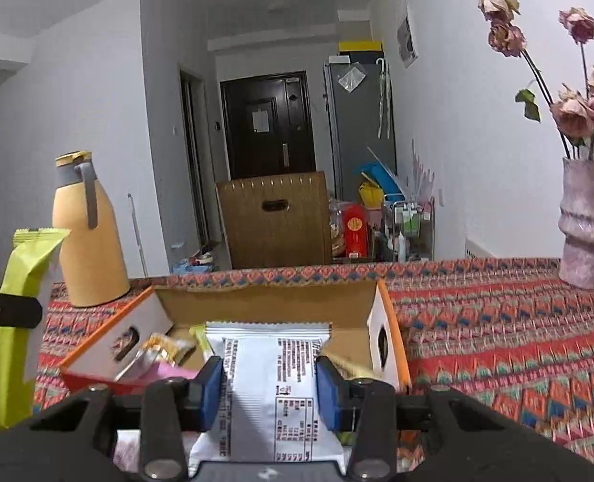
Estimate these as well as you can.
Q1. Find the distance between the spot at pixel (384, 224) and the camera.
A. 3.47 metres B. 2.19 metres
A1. B

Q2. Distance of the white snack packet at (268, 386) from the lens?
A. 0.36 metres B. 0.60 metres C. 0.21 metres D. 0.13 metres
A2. D

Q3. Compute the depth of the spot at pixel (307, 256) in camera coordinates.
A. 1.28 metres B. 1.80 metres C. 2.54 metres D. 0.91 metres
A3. A

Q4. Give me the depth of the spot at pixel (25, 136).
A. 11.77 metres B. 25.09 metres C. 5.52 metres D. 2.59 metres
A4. D

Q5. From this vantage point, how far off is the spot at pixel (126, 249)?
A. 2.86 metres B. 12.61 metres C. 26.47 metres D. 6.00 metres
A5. A

